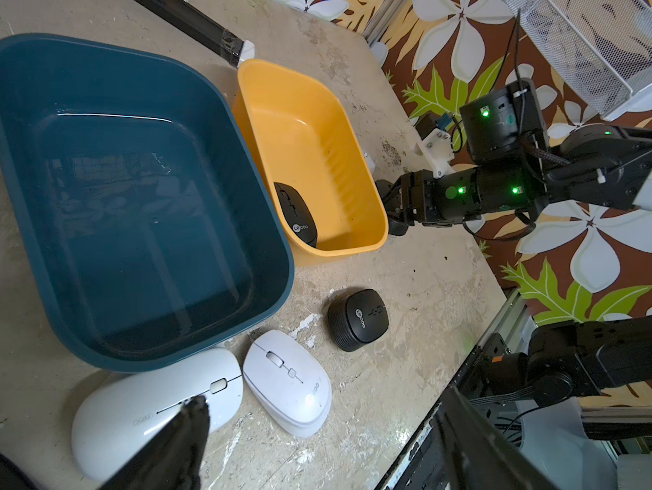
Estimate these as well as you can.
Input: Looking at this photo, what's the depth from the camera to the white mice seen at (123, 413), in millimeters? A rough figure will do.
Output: 187 millimeters
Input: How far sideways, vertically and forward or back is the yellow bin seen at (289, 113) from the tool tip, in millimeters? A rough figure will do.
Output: 60 millimeters to the left; 66 millimeters up; 394 millimeters forward
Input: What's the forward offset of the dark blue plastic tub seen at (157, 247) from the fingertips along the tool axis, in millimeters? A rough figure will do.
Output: 166 millimeters
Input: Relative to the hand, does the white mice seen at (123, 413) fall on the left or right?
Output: left
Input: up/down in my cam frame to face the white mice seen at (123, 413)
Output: down
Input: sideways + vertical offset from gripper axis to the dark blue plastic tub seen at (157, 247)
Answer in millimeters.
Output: 156 millimeters to the left; 26 millimeters down
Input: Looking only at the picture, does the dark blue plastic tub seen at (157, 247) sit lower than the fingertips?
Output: no
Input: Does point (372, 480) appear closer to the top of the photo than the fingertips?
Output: no
